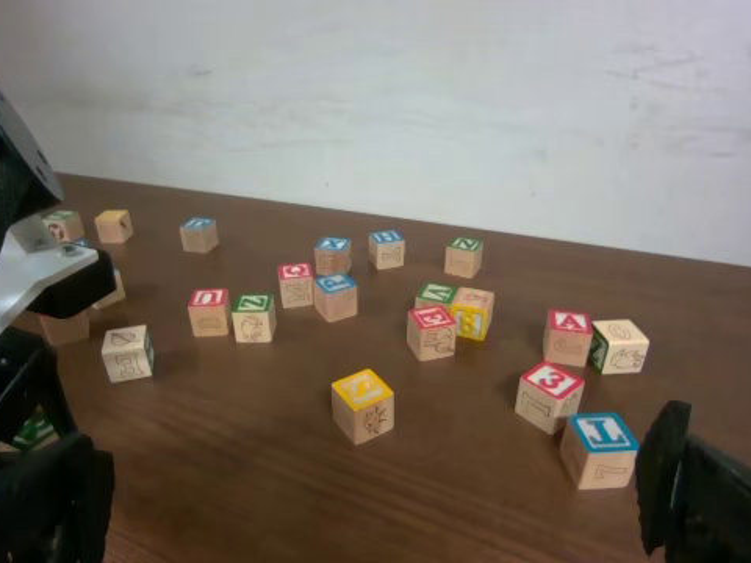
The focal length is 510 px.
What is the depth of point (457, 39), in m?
0.54
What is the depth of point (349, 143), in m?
0.64
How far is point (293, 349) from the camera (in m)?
0.42
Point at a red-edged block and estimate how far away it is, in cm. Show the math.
Position in the image: (549, 390)
Opposite edges: (534, 424), (561, 370)
Apparent span = sqrt((561 - 534)^2 + (424 - 370)^2) = 60 px
True span: about 4.0 cm
Depth = focal length * true span / apparent span = 510 * 4.0 / 60 = 34.0 cm
